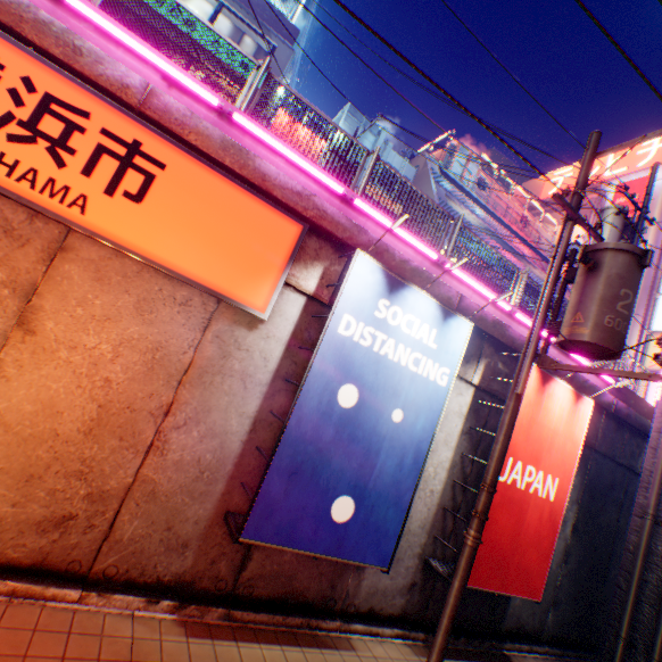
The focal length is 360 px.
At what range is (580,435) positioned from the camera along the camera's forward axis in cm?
827

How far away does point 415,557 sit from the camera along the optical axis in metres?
7.10

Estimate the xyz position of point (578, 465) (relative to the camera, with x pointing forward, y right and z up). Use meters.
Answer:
(9.42, 6.18, -3.36)

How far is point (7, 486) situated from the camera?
4.21 m

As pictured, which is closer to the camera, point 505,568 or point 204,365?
point 204,365

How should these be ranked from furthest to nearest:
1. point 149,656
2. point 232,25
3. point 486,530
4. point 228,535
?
point 232,25 → point 486,530 → point 228,535 → point 149,656

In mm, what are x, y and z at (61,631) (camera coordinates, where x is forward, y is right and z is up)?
(4017, -2980, -3319)

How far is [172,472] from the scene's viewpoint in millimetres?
5039

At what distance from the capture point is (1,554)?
422 centimetres

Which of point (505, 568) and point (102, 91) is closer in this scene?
point (102, 91)

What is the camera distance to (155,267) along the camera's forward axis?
187 inches

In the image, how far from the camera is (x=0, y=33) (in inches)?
154

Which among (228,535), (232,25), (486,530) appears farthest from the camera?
(232,25)

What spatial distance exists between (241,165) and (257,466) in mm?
4493

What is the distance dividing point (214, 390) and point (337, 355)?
187 cm

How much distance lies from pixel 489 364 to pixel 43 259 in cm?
783

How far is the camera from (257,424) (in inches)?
221

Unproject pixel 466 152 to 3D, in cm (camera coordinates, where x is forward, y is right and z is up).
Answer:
(2977, 1107, 1461)

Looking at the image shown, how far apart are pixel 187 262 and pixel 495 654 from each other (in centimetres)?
966

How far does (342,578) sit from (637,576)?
6478mm

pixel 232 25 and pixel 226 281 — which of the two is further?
pixel 232 25

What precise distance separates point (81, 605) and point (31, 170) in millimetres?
5276

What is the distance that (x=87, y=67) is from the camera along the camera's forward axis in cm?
425
